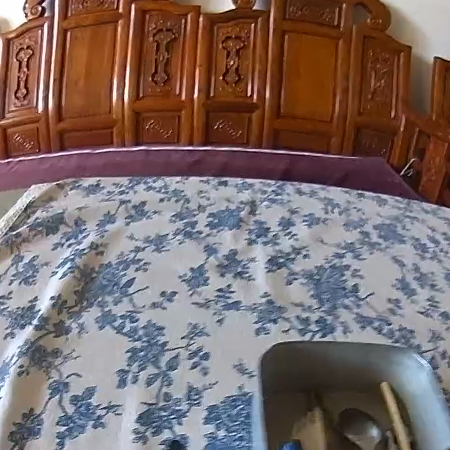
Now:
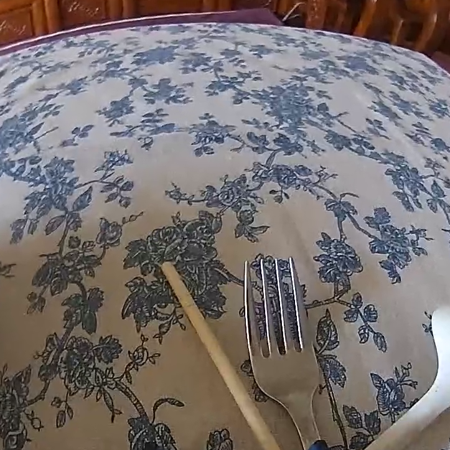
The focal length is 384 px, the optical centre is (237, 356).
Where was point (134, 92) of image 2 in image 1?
[405, 273]
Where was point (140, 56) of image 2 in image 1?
[379, 231]
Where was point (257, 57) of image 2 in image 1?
out of view
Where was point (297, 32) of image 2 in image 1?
out of view
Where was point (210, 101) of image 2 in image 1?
out of view
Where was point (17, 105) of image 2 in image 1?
[313, 253]
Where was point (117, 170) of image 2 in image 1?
[440, 345]
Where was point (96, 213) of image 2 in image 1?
[446, 373]
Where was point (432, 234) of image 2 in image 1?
out of view
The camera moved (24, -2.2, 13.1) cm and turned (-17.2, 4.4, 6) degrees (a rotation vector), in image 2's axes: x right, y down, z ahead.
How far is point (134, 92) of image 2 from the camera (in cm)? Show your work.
In image 1: (405, 273)
Lens distortion: too large to triangulate
Depth by eye ≈ 25.8 cm
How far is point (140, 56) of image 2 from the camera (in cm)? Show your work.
In image 1: (379, 231)
Lens distortion: too large to triangulate
Depth by eye ≈ 30.2 cm
